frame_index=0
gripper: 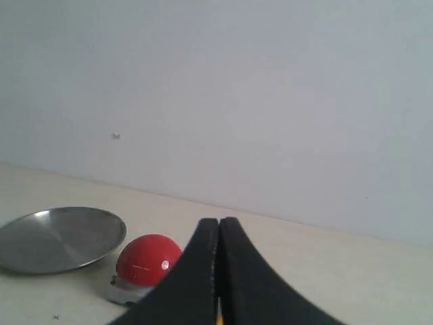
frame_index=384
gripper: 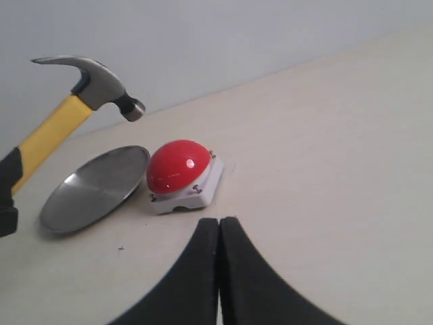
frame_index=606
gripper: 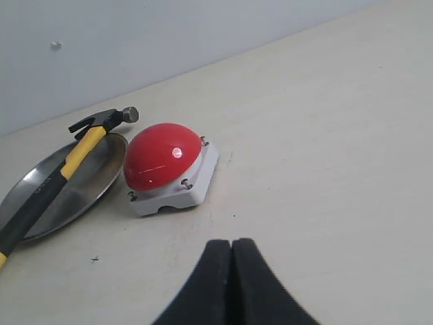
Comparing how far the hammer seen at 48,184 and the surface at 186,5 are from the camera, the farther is the surface at 186,5.
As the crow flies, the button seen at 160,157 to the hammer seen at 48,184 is 0.183m.
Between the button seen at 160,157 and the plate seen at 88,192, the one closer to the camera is the button.
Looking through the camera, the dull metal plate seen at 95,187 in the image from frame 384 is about 0.605m away.
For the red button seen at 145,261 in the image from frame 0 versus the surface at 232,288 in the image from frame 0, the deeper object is the red button seen at 145,261 in the image from frame 0.
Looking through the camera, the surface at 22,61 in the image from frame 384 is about 0.763m away.
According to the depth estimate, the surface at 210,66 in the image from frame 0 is 0.694m from the camera.
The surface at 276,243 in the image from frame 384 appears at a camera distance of 0.334m.
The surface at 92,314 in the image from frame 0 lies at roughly 0.417m from the camera.
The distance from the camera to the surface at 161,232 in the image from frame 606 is 0.419m.
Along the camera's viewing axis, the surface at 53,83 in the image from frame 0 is 0.827m out.
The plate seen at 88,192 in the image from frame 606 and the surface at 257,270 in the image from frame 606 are 0.494m apart.
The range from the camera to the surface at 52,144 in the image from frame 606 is 0.743m.
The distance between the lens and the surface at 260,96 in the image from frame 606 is 0.545m.
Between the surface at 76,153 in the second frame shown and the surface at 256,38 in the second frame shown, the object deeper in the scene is the surface at 76,153 in the second frame shown.
